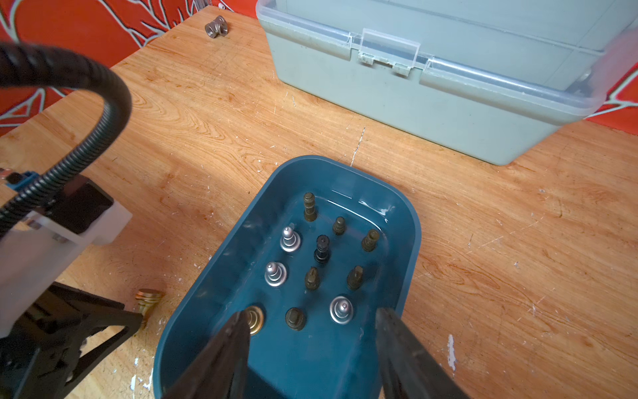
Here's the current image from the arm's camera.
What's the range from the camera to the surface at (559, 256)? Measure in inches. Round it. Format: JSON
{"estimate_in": 10}
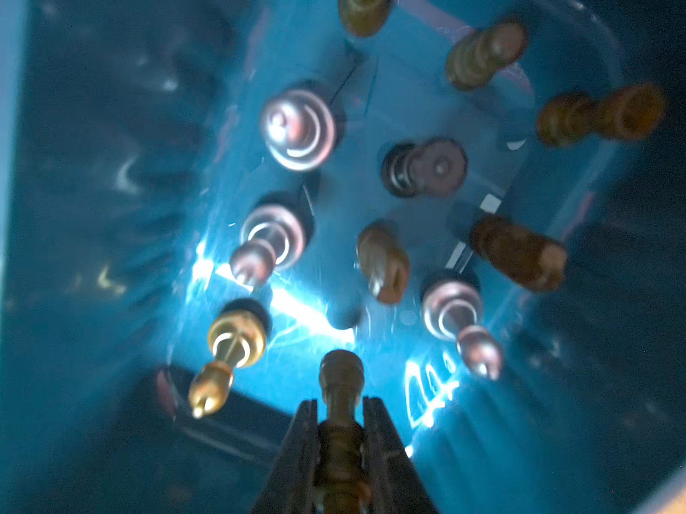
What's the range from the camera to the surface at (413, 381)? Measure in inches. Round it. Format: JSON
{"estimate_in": 6}
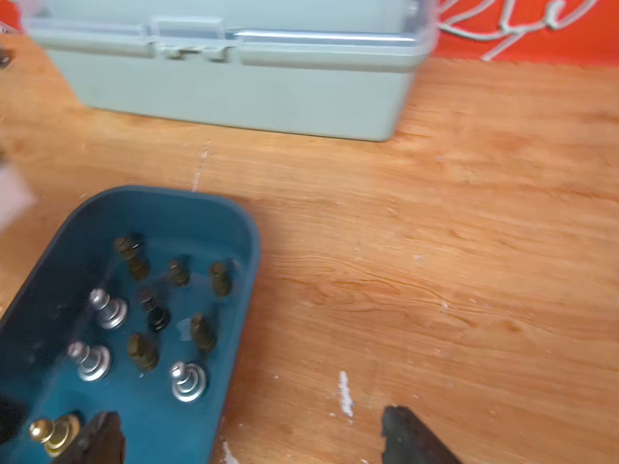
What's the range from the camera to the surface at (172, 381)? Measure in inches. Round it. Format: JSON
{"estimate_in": 10}
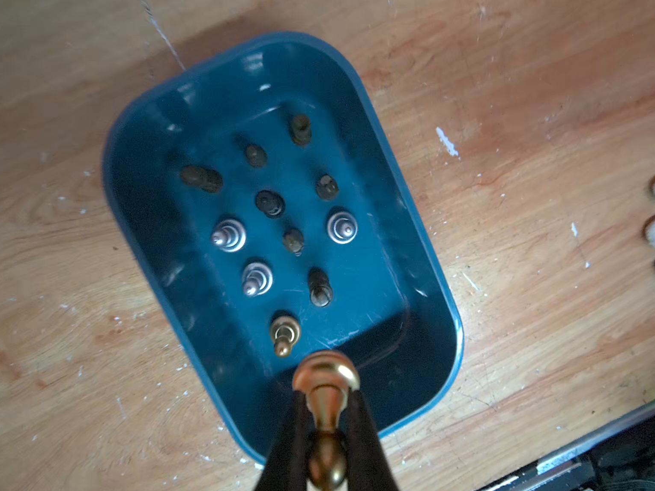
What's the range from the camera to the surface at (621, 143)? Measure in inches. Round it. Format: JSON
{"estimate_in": 10}
